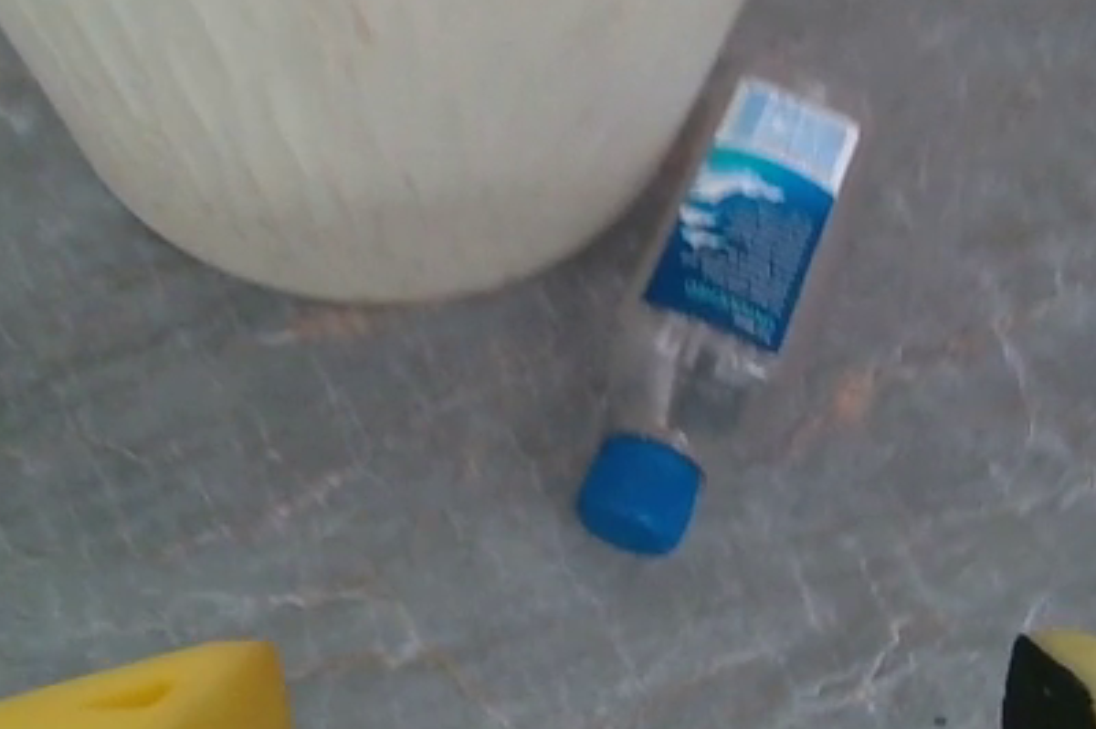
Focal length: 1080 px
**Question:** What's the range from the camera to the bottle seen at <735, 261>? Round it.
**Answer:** About 30 cm.

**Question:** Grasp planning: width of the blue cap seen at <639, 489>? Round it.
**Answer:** About 3 cm.

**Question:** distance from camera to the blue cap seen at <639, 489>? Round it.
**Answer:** Roughly 28 cm from the viewpoint.

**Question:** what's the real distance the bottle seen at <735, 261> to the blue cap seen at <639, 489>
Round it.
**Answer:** I'd say 7 cm.

